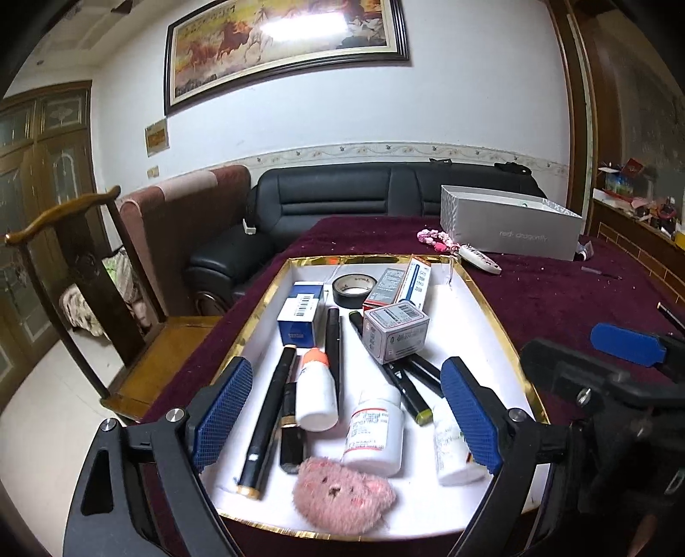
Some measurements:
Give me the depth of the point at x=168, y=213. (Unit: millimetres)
Roughly 955 mm.
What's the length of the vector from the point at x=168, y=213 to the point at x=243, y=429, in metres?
Roughly 1.149 m.
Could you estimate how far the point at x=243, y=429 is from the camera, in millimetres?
Roughly 170 mm.
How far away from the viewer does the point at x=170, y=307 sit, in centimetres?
Roughly 106.0 cm.
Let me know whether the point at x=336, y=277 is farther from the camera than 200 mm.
Yes.
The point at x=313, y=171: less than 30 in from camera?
No.
